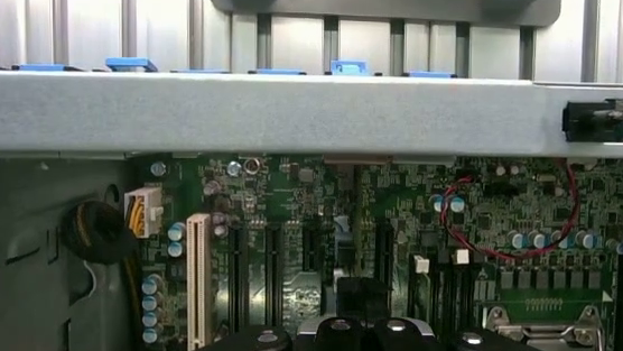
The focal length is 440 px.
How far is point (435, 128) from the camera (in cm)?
9.7
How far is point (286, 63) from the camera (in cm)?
26.3
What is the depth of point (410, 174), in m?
0.250
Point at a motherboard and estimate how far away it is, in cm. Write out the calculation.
Position in the image: (509, 247)
Endpoints: (141, 254), (617, 267)
Apparent size = sqrt((617 - 141)^2 + (267 - 254)^2) = 476 px
Physical size: about 27.5 cm
Distance = focal length * physical size / apparent size = 440 * 27.5 / 476 = 25.4 cm
